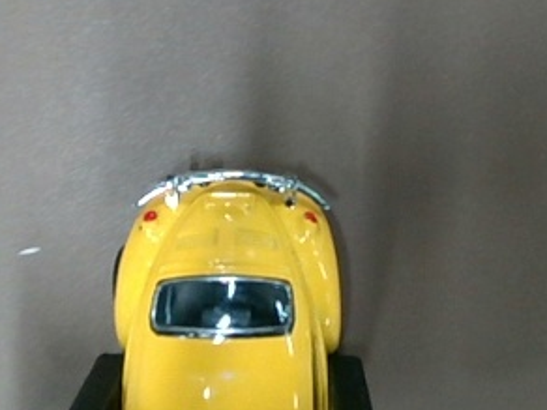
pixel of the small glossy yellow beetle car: (x=221, y=386)
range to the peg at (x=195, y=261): peg not visible
